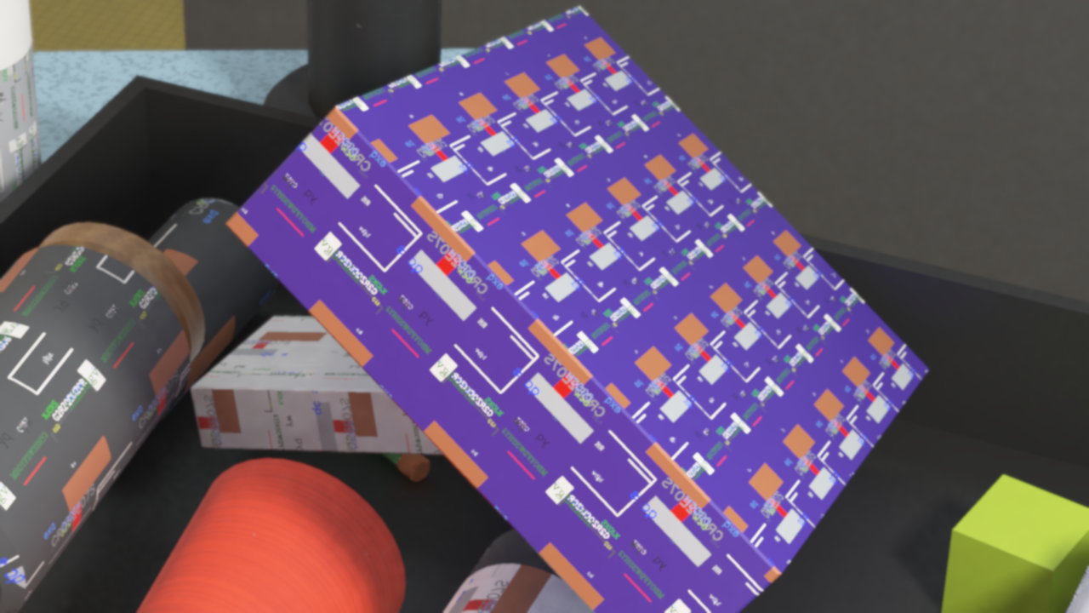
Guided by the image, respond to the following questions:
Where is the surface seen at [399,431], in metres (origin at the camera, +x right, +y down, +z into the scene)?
(-0.055, 0.047, 1.139)

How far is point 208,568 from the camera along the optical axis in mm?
1026

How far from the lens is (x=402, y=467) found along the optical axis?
1.19 metres

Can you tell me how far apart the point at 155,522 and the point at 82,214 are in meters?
0.17

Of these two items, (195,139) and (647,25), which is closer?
(195,139)

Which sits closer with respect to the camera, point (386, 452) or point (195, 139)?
point (386, 452)

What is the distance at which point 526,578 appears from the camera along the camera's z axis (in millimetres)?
1048

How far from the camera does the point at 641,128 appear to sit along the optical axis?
1.15m

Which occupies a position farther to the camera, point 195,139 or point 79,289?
point 195,139

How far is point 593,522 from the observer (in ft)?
3.09

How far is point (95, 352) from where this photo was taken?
1071 millimetres

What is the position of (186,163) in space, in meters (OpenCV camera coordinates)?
(-0.155, -0.062, 1.309)

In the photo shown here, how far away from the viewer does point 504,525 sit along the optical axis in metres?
1.17

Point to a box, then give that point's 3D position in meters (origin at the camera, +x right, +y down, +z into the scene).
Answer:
(587, 315), at (0.014, 0.003, 0.965)

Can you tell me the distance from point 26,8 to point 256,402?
7.94 inches

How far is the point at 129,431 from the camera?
42.55 inches

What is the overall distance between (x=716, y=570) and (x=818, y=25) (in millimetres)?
764

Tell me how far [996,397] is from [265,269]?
0.998 ft
